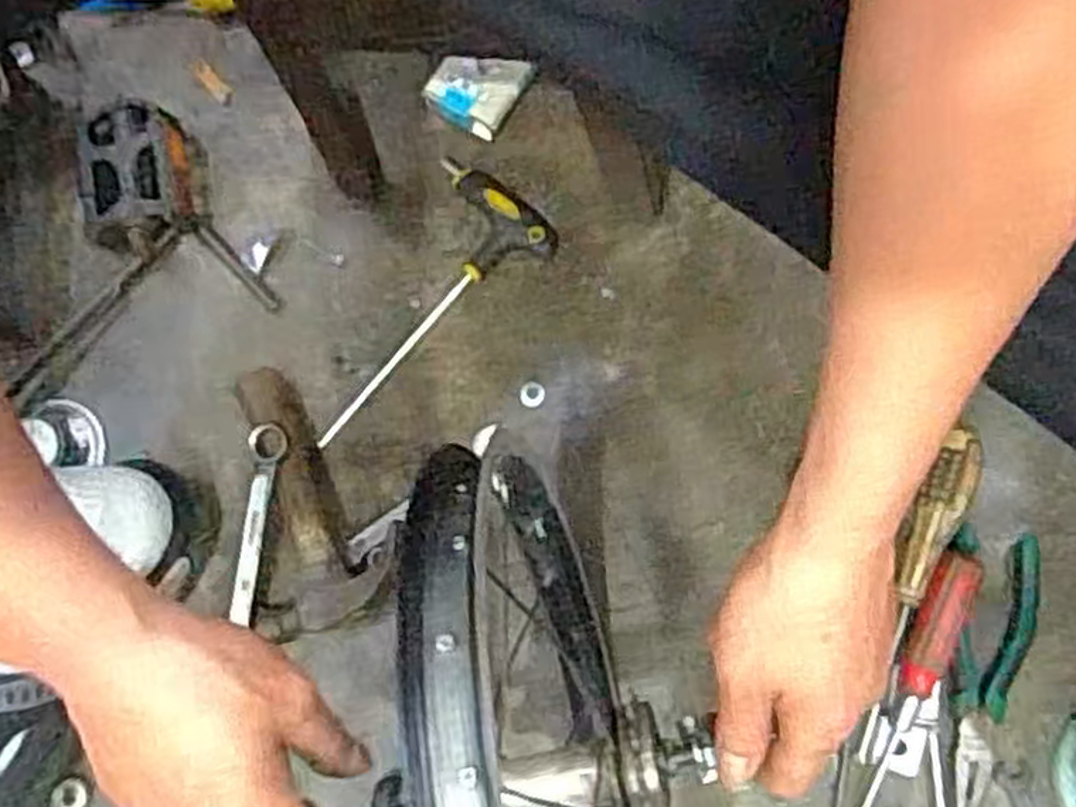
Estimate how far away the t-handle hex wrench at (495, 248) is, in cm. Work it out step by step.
Edges: (453, 163), (322, 451)
Actual size across the view: about 21.2 cm
Size in the image = sqrt((453 - 322)^2 + (451 - 163)^2) = 316 px
Focal length: about 1000 px
Depth = focal length * actual size / size in the image = 1000 * 21.2 / 316 = 67.1 cm
